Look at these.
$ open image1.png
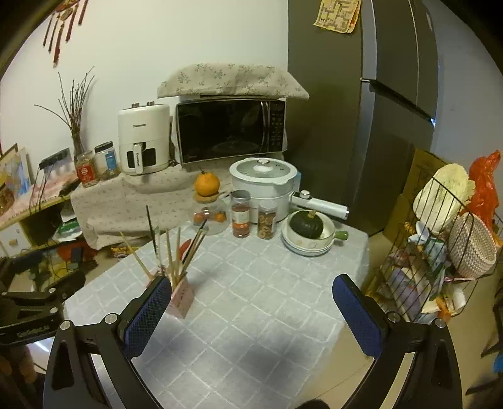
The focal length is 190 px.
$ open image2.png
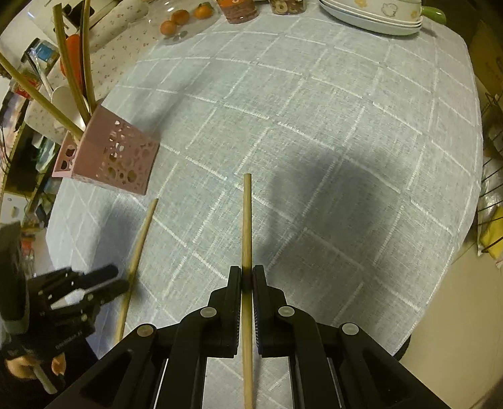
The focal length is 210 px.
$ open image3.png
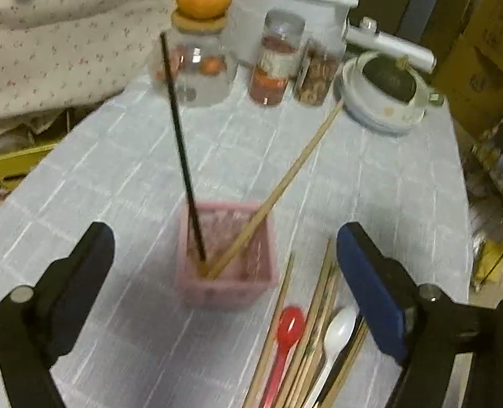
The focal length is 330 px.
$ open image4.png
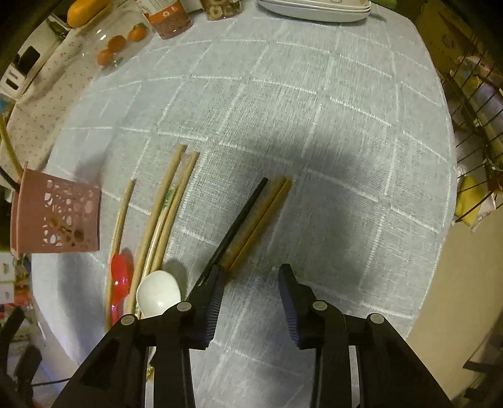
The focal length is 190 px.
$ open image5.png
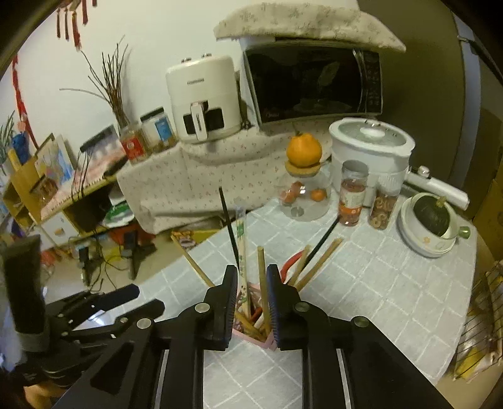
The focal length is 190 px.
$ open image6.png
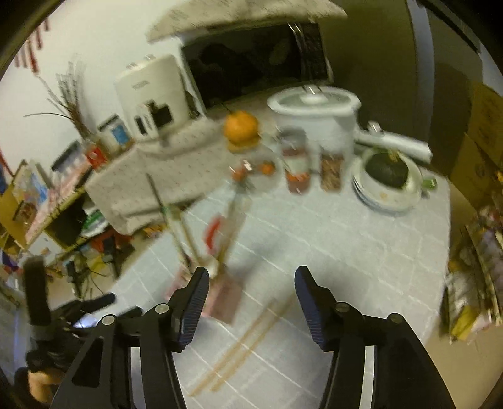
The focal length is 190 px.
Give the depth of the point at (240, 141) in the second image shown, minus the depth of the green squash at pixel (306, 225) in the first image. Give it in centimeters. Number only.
-34.5
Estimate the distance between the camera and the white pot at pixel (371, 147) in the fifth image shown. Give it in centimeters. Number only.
33.3
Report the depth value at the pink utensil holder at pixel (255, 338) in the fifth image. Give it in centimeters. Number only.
22.4
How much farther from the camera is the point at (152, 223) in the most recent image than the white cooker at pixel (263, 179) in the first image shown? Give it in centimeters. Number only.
13.3
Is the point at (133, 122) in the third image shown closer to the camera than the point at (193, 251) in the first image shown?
nope
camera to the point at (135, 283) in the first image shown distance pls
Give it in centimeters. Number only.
45.6
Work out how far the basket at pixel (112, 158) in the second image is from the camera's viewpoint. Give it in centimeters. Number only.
16.6
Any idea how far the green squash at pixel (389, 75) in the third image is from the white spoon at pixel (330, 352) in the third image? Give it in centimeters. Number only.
41.0
